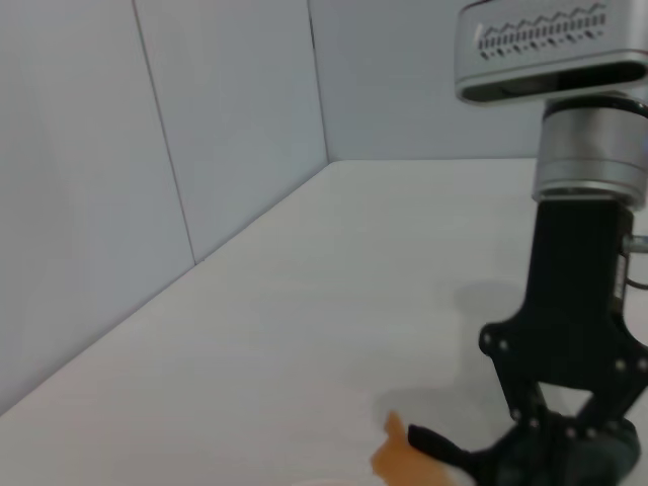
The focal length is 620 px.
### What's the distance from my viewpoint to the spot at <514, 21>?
0.278 metres.

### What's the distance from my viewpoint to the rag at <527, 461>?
0.330 metres.

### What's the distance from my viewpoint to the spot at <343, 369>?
0.485 metres.

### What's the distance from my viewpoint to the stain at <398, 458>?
0.392 metres.

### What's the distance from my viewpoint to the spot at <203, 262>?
0.702 metres.

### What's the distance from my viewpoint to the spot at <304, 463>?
0.397 metres.

